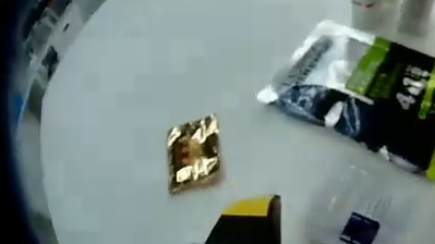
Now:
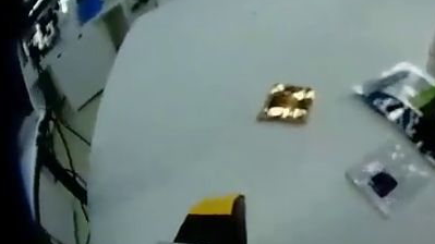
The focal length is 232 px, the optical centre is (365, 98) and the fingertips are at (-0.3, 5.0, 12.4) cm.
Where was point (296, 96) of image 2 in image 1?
[196, 139]
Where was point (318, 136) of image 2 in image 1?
[247, 190]
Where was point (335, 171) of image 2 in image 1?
[291, 238]
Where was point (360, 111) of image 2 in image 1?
[284, 128]
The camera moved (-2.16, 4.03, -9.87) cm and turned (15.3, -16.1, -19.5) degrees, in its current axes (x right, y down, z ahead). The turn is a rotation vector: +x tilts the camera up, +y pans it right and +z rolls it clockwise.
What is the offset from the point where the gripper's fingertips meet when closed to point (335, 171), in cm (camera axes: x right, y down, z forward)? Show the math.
Same point in image 1: (291, 238)
Lens distortion: too large to triangulate
Depth by eye ≈ 21.7 cm
Right of the camera ≈ -3.0 cm
Down from the camera ≈ 7.2 cm
Offset = (right, down, depth) − fingertips = (-3.0, 7.2, 21.7) − (-0.3, 5.0, 12.4) = (-2.7, 2.2, 9.3) cm
Between the fingers? no
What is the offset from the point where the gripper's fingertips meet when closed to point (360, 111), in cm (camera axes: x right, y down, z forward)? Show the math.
Same point in image 1: (284, 128)
Lens distortion: small
Without the rotation = (284, 128) rotated by (-15.3, 16.1, 19.5) degrees = (333, 171)
Shift in y = 171 − 111 = 60 px
Pixels from centre = 171 − 98 = 73 px
Depth = (focal length × move down − pixels from centre × move ahead) ÷ shift = (232 × 4.03 − 73 × (-9.87)) ÷ 60 = (934.96 − (-720.51)) ÷ 60 = 1655.47 ÷ 60 = 27.6 cm
Right of the camera = (x − centre x) × depth ÷ focal length = (360 − 365) × 27.6 ÷ 232 = -0.6 cm
Down from the camera = (y − centre y) × depth ÷ focal length = (111 − 98) × 27.6 ÷ 232 = 1.5 cm
Offset = (right, down, depth) − fingertips = (-0.6, 1.5, 27.6) − (-0.3, 5.0, 12.4) = (-0.3, -3.5, 15.2) cm
Between the fingers? no
